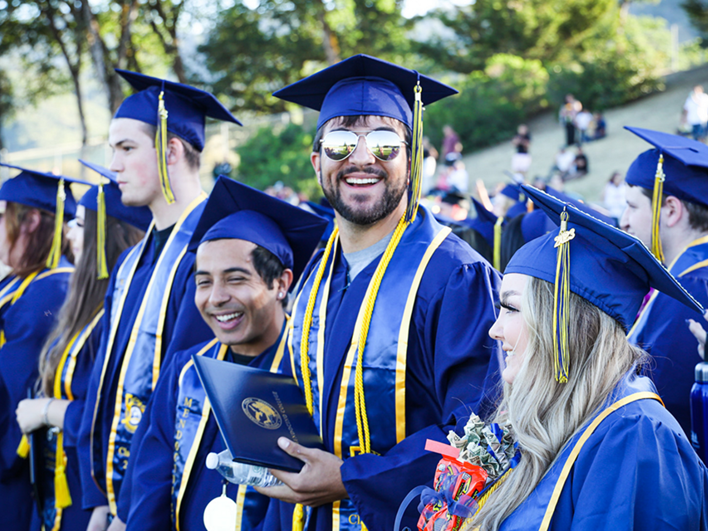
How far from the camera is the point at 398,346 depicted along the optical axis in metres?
2.29

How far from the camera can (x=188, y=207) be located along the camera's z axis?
138 inches

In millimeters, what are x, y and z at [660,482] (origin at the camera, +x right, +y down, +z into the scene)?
(658, 466, 1583)

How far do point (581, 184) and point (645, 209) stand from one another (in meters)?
18.4

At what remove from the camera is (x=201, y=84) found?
29.4 metres

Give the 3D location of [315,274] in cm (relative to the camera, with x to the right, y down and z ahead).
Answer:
(-14, 3, 266)

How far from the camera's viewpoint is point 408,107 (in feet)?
8.62

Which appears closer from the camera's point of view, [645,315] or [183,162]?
[645,315]

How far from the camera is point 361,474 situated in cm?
217

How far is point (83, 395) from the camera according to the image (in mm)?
3658

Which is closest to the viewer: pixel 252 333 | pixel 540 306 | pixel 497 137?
pixel 540 306

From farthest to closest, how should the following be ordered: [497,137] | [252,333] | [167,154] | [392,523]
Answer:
1. [497,137]
2. [167,154]
3. [252,333]
4. [392,523]

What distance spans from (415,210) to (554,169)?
67.0ft

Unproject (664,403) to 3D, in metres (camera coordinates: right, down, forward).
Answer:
(1.21, 0.54, 2.88)

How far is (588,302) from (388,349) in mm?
715

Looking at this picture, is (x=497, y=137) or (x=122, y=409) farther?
(x=497, y=137)

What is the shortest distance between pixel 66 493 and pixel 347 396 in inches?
80.8

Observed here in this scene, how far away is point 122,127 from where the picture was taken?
140 inches

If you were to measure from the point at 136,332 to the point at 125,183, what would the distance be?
712mm

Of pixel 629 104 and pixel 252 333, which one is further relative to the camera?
pixel 629 104

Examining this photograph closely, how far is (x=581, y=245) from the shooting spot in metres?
1.82

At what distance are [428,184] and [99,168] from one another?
15.9m

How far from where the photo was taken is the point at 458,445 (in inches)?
73.4
